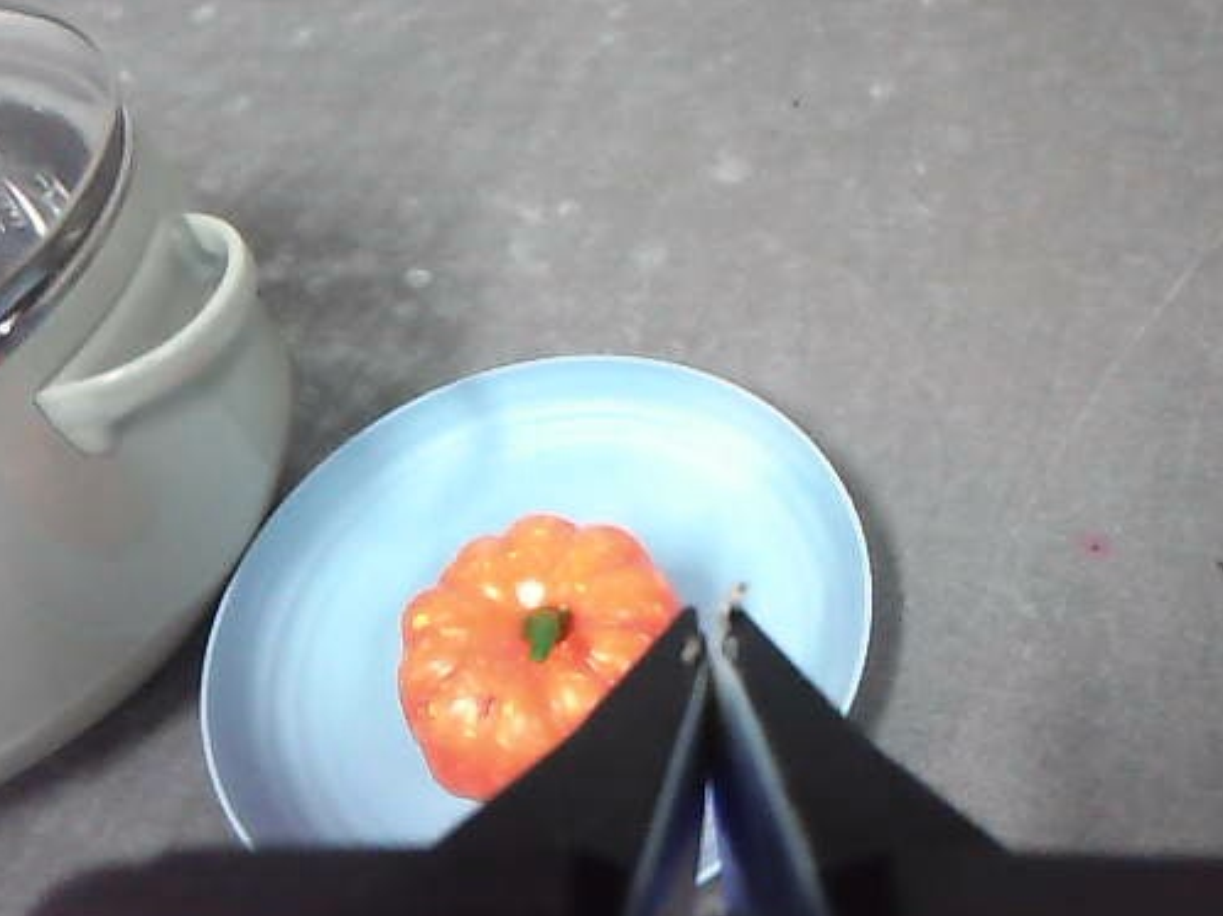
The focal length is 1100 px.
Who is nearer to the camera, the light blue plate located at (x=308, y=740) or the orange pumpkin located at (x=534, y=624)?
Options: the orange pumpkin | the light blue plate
the orange pumpkin

